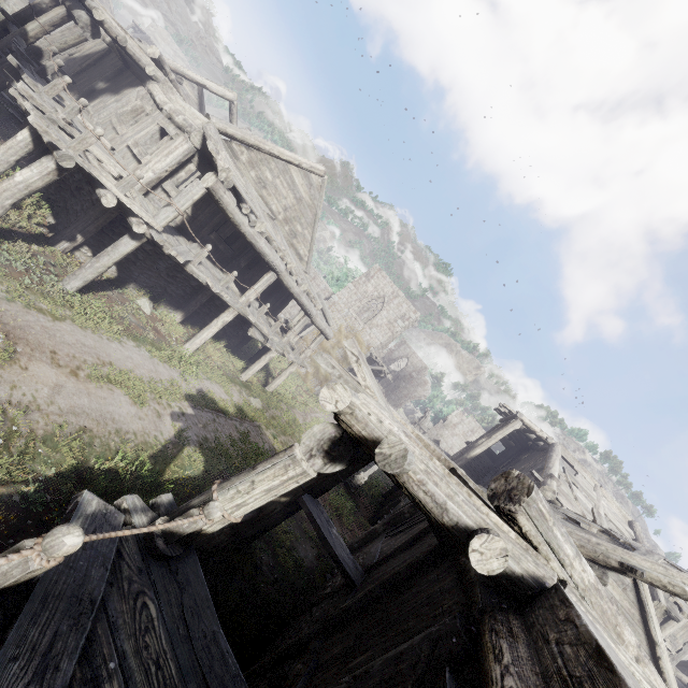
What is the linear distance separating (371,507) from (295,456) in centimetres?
2071

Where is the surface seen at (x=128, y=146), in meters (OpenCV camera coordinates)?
(-7.12, -6.52, 11.37)

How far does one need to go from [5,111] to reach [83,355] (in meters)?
13.2

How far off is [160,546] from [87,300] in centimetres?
815

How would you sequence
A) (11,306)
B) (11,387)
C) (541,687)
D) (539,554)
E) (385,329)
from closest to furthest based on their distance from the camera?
(541,687)
(539,554)
(11,387)
(11,306)
(385,329)

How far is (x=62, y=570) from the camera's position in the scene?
2.71m

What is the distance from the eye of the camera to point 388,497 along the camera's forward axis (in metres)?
24.2

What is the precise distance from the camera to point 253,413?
1466cm

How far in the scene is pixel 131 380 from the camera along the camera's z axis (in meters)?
8.74

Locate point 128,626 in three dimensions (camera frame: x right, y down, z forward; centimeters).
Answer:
(-183, 239, 291)

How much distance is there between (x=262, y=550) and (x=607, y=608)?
8.00 metres

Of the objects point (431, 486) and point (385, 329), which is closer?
point (431, 486)

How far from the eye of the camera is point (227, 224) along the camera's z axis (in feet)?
43.9

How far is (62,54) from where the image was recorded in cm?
1617

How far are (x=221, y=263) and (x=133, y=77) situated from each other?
7.77 metres

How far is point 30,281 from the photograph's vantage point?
26.7 ft

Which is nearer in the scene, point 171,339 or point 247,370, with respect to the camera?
point 171,339

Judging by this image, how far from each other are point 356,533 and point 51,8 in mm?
25072

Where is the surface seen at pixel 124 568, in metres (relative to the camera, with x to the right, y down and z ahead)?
(-2.05, 2.09, 3.21)

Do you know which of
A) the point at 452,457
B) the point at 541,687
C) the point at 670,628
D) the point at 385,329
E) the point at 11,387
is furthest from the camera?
the point at 385,329

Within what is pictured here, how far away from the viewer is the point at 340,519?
16.1 meters

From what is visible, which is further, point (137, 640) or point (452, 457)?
point (452, 457)

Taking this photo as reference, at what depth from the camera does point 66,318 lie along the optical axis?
803 cm
